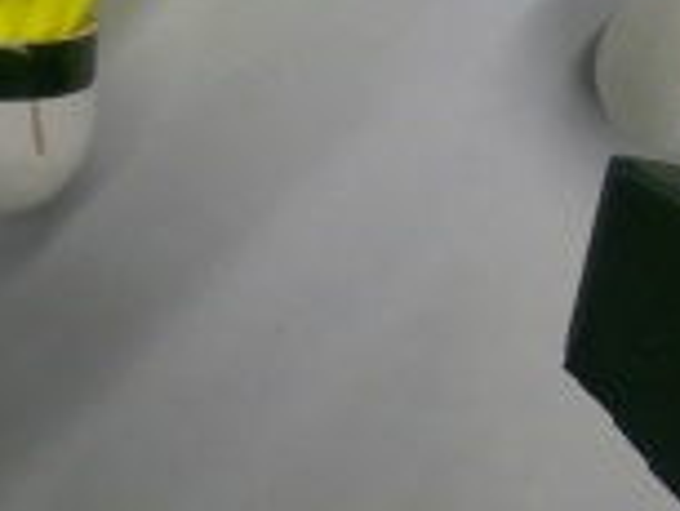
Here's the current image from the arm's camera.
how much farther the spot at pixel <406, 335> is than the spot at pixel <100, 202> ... 24 mm
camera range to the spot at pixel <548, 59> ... 160 mm
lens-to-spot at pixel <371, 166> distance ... 150 mm
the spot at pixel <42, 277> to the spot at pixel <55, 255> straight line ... 4 mm
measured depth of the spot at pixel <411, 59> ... 150 mm
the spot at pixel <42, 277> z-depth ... 130 mm
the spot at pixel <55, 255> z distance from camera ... 131 mm
